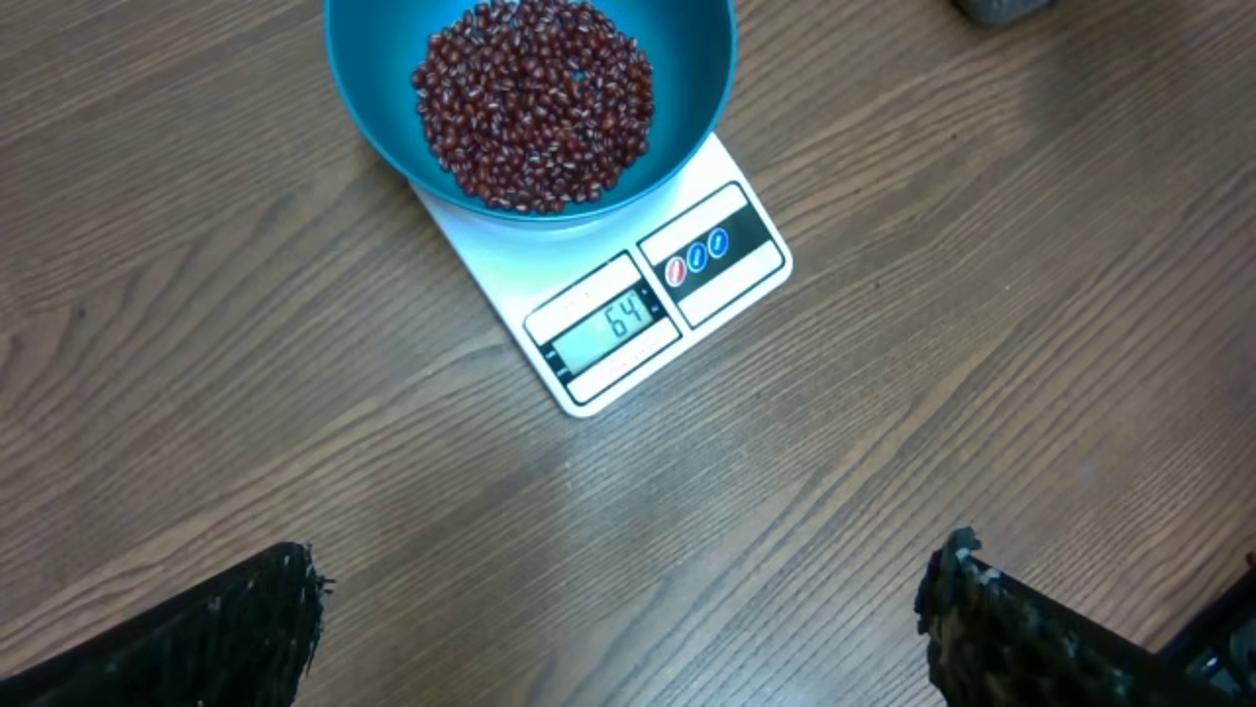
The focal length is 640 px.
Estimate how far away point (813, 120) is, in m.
0.38
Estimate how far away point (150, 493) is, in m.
0.31
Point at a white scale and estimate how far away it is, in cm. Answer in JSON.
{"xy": [613, 287], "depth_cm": 33.4}
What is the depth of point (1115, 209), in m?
0.41
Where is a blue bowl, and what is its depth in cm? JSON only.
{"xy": [381, 30], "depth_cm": 28.3}
